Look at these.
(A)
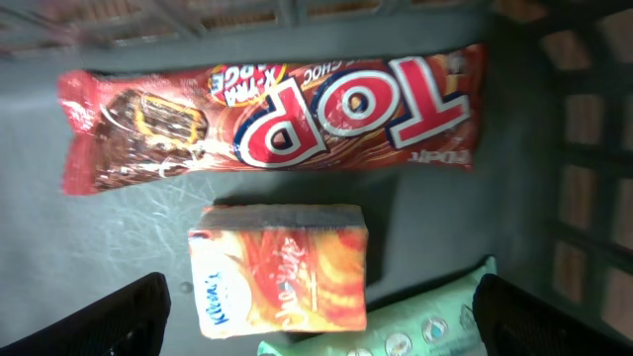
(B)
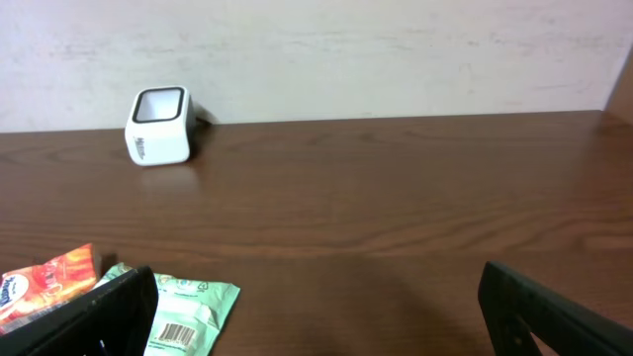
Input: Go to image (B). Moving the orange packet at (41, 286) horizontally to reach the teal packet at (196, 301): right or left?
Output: Right
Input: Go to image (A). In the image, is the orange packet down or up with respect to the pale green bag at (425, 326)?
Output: Up
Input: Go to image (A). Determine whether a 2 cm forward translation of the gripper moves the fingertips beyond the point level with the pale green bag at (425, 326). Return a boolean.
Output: False
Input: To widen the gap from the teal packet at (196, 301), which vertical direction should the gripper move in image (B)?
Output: Up
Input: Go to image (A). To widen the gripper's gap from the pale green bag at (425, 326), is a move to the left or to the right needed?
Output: Left
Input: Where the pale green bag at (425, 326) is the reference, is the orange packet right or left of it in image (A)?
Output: Left
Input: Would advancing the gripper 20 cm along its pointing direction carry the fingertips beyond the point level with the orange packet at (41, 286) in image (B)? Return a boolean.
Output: True
